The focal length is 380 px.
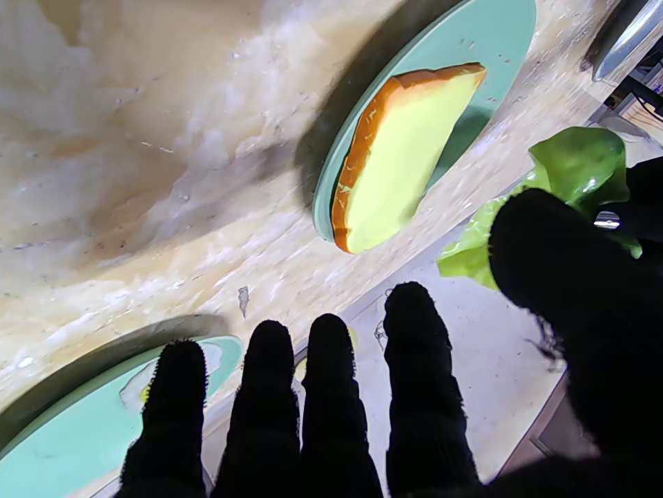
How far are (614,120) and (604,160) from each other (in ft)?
3.084

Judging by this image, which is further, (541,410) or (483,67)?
(541,410)

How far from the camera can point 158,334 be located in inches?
9.73

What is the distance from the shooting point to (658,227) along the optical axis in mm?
246

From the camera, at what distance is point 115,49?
0.105 m

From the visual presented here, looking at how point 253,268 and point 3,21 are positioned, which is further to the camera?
point 253,268

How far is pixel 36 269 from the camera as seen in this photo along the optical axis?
144mm

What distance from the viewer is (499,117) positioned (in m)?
0.382

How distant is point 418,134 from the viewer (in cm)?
22.9

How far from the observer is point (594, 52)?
43.4 cm

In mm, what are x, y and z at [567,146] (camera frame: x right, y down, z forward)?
(167, -73, 257)

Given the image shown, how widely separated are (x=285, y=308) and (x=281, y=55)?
0.920 ft

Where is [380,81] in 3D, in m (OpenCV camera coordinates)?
(0.021, -0.072, 0.161)

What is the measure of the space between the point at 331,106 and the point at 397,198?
107 millimetres

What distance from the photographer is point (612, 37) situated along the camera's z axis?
0.386m

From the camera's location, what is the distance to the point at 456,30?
19.0cm

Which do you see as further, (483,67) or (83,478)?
(83,478)

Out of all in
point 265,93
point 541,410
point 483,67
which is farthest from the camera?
point 541,410

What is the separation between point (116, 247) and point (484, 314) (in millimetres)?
624

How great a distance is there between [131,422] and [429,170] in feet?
0.968

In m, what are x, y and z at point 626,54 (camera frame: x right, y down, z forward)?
(0.383, -0.251, 0.463)

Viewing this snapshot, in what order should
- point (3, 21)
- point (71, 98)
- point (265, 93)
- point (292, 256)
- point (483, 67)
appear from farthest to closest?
point (292, 256) > point (483, 67) > point (265, 93) > point (71, 98) > point (3, 21)

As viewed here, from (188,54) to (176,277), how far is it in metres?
0.124
